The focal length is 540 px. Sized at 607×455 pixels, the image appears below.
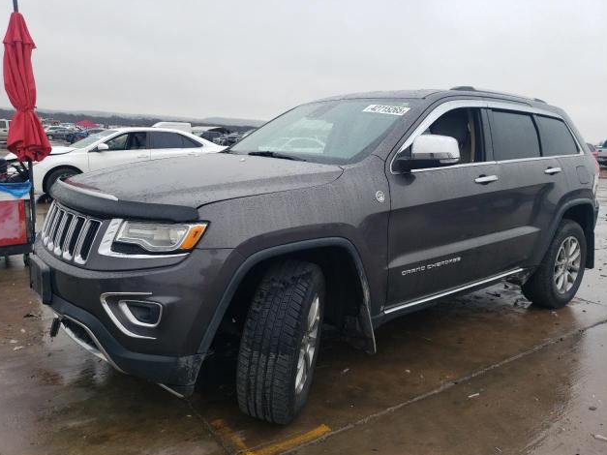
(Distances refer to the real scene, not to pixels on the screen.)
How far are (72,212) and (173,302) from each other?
86cm

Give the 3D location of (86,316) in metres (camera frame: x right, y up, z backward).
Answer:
(-0.99, -0.41, -2.46)

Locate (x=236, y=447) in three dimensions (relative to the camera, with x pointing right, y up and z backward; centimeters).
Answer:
(-33, -108, -263)

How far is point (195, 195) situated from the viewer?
248 cm

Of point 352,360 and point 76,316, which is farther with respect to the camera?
point 352,360

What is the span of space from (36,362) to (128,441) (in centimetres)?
128

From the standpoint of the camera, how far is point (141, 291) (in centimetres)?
231

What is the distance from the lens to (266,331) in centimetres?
256

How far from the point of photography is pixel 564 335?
4.25m

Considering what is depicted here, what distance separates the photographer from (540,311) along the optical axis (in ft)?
15.9

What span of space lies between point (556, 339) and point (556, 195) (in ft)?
3.84

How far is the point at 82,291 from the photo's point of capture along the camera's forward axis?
2.44m

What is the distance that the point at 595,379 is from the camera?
3.51 meters

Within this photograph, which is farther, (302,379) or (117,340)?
(302,379)

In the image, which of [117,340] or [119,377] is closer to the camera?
[117,340]

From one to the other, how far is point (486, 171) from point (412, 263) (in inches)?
40.7

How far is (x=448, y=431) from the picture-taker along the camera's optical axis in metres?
2.83

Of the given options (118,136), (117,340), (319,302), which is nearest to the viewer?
(117,340)

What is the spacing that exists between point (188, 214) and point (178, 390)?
0.82m

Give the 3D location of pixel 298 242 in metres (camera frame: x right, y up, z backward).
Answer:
(-0.02, -0.07, -2.65)

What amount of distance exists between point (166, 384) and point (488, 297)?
3688 mm

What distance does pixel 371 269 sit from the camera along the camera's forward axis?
3009 mm

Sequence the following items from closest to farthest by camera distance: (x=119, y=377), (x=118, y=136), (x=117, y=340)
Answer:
(x=117, y=340) < (x=119, y=377) < (x=118, y=136)
